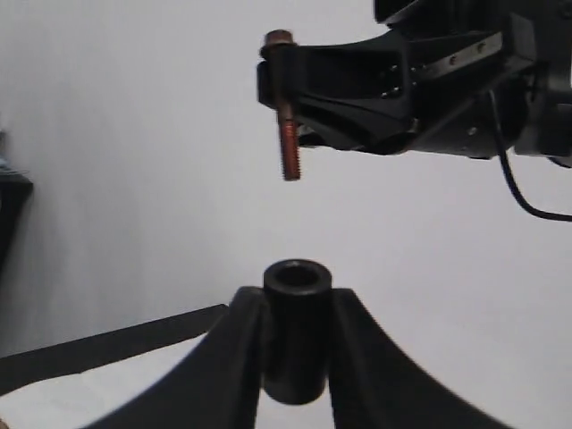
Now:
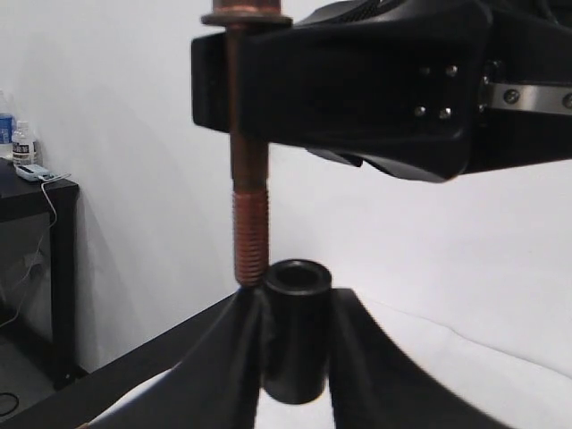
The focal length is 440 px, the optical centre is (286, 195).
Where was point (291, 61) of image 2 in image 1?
moved
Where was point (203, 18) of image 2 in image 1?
moved
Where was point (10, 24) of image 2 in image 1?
[11, 16]
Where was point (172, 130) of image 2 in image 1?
[146, 145]
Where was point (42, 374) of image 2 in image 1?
out of view
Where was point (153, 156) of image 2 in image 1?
[119, 167]
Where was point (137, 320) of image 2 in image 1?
[55, 337]
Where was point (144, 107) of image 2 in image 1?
[123, 118]
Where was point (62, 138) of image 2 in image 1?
[30, 133]
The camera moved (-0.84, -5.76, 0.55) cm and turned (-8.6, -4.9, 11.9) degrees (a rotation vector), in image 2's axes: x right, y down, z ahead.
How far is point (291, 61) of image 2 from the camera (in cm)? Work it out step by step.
In image 1: it moved, so can't triangulate
Depth by eye ≈ 9.8 cm
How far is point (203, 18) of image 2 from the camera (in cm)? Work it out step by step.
In image 1: it moved, so can't triangulate
Depth by eye ≈ 10.0 cm
